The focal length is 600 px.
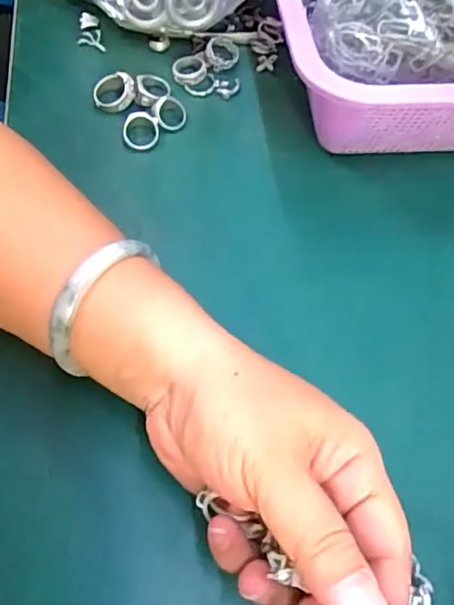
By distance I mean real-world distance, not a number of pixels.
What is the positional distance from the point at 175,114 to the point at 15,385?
0.662 ft

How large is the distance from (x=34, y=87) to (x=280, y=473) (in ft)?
1.023

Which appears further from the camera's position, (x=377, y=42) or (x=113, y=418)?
(x=377, y=42)

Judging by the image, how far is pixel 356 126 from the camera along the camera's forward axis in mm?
336

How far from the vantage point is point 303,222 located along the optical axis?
360mm

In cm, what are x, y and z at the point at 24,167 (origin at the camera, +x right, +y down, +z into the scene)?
(-10.0, -6.7, 28.3)

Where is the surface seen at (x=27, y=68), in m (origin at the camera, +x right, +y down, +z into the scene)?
(-0.140, -0.165, 0.396)

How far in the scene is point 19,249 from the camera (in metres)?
0.265

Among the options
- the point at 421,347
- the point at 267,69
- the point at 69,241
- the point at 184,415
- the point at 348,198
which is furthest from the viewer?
the point at 267,69

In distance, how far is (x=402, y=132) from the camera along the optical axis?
13.91 inches

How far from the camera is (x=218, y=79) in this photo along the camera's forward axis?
404mm

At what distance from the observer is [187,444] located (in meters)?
0.229

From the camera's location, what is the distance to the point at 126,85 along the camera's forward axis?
0.377 m

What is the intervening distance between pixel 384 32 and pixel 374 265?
0.425 ft

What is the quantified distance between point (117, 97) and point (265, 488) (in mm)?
275

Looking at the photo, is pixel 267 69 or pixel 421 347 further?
pixel 267 69

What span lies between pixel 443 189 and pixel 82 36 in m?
0.268

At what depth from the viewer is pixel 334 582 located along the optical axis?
7.99 inches

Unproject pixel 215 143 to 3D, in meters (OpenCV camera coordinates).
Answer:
(-0.008, -0.104, 0.383)

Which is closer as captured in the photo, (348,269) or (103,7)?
(348,269)

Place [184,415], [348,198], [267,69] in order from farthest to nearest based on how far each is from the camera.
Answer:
[267,69] → [348,198] → [184,415]

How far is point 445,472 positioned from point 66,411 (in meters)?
0.182

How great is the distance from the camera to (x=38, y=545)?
10.64 inches
